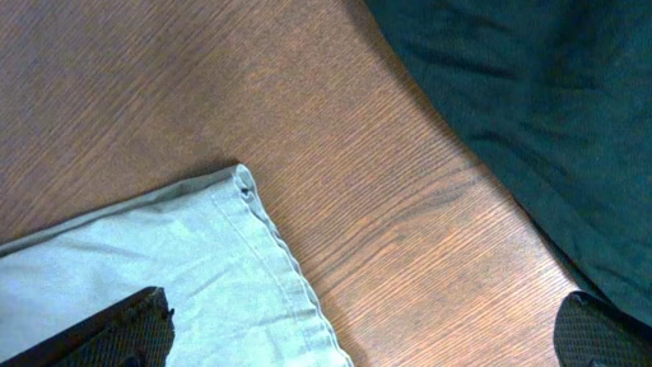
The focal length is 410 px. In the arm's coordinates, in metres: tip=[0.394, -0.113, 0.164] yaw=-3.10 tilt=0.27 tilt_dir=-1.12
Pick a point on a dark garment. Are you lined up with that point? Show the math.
Dark garment: pixel (583, 40)
Going straight down, the gripper lands at: (394, 164)
Gap right in the image ≈ 0.108 m
Gap up in the image ≈ 0.077 m
Image right, in the arm's axes = (cos(yaw), sin(yaw)) = (cos(-3.10), sin(-3.10)) = (-0.999, -0.042)
Image up, in the arm's axes = (-sin(yaw), cos(yaw)) = (0.042, -0.999)
Move = gap right · image right + gap up · image up = 0.108 · (-0.999, -0.042) + 0.077 · (0.042, -0.999) = (-0.105, -0.081) m
Goal = tip + move = (0.394, -0.113) + (-0.105, -0.081) = (0.289, -0.194) m
Distance to move = √((-0.105)² + (-0.081)²) = 0.133 m
Lined up (within 0.02 m)? 0.133 ≥ 0.02, so no
